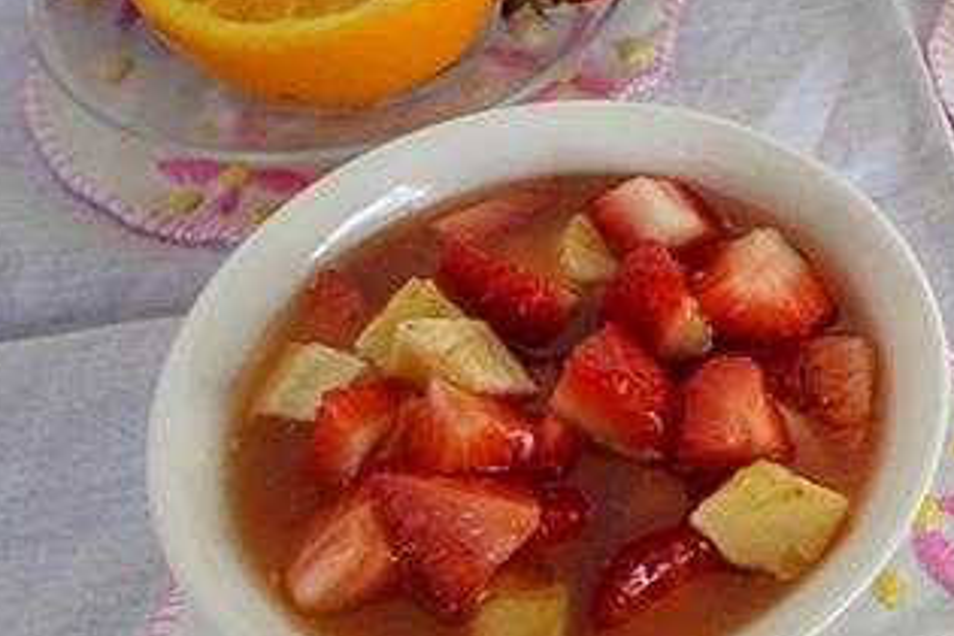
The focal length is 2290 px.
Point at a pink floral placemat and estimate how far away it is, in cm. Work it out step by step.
Pixel: (243, 180)
Endpoints: (49, 162), (673, 40)
Size in the image = √((673 − 49)² + (162 − 40)²) = 636 px
Physical size ≈ 14.7 cm
Distance = focal length × physical size ÷ size in the image = 2290 × 14.7 ÷ 636 = 52.9 cm
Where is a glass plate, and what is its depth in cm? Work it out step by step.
Pixel: (268, 128)
Endpoints: (43, 62), (552, 80)
Size in the image = √((552 − 43)² + (80 − 62)²) = 509 px
Physical size ≈ 11.9 cm
Distance = focal length × physical size ÷ size in the image = 2290 × 11.9 ÷ 509 = 53.5 cm
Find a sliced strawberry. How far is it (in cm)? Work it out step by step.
Pixel: (455, 531)
Endpoints: (383, 513), (531, 537)
Size in the image = √((531 − 383)² + (537 − 513)²) = 150 px
Physical size ≈ 2.7 cm
Distance = focal length × physical size ÷ size in the image = 2290 × 2.7 ÷ 150 = 41.2 cm
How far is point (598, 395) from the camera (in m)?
0.42
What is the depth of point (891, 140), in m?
0.54
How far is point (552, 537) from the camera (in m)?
0.42
